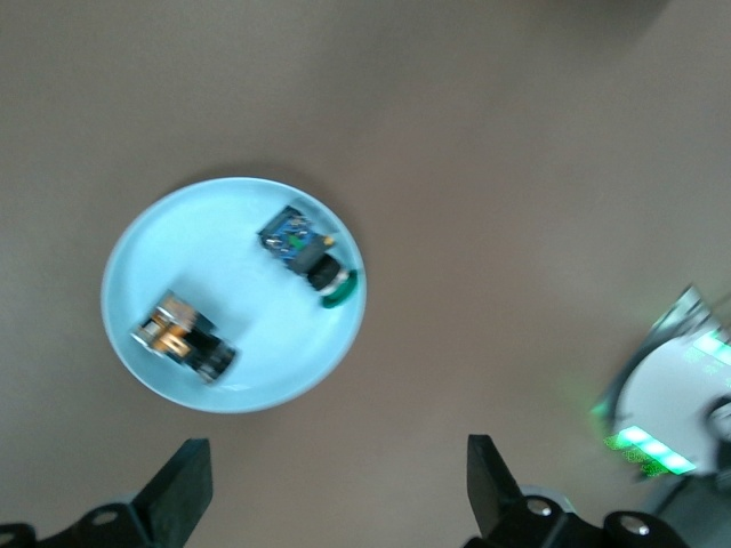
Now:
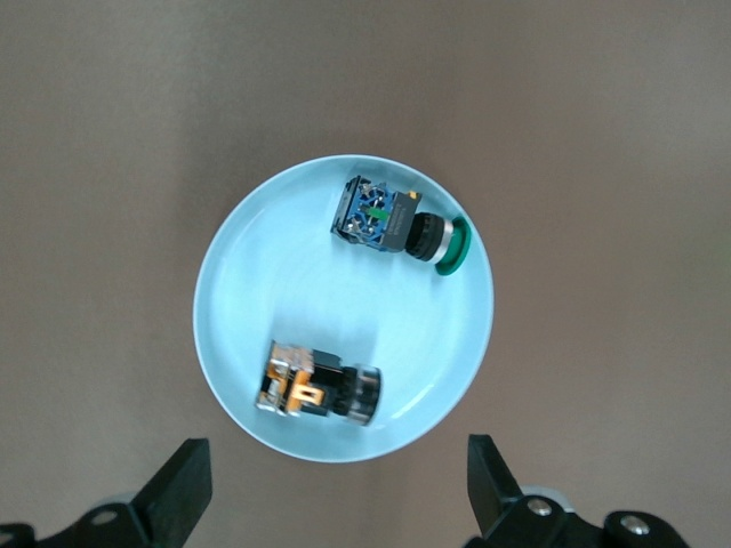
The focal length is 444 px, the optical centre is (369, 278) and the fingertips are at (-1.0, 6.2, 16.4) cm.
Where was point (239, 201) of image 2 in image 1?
[195, 182]
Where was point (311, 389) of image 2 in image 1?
[180, 343]
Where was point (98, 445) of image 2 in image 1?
out of view
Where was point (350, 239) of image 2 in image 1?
[267, 248]
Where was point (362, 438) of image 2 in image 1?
[202, 393]
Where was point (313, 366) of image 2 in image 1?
[191, 327]
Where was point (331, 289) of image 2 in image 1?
[236, 275]
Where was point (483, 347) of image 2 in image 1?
[328, 367]
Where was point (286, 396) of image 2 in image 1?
[157, 338]
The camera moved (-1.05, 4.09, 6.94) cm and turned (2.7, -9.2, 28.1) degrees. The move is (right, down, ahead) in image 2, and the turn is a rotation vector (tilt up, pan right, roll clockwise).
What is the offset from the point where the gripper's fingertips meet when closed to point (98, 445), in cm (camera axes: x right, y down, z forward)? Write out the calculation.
In image 1: out of view, so can't triangulate
Depth by eye ≈ 24.1 cm
Right of the camera ≈ -14.9 cm
Down from the camera ≈ 9.2 cm
From the fingertips = (right, down, depth) − fingertips = (-14.9, 9.2, 24.1) − (-1.0, 6.2, 16.4) = (-13.9, 3.0, 7.7) cm
Between the fingers? no
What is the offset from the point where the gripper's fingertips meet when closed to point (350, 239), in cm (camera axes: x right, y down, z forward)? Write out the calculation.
In image 1: (267, 248)
Lens distortion: small
Without the rotation = (267, 248) rotated by (-2.7, 9.2, -28.1) degrees = (340, 302)
Shift in y = 302 − 239 = 63 px
Pixels from centre = 302 − 278 = 24 px
Depth = (focal length × move down − pixels from centre × move ahead) ÷ shift = (444 × 4.09 − 24 × 6.94) ÷ 63 = (1815.96 − 166.56) ÷ 63 = 1649.4 ÷ 63 = 26.2 cm
Right of the camera = (x − centre x) × depth ÷ focal length = (350 − 369) × 26.2 ÷ 444 = -1.1 cm
Down from the camera = (y − centre y) × depth ÷ focal length = (239 − 278) × 26.2 ÷ 444 = -2.3 cm
From the fingertips = (right, down, depth) − fingertips = (-1.1, -2.3, 26.2) − (-1.0, 6.2, 16.4) = (-0.1, -8.5, 9.8) cm
Between the fingers? no
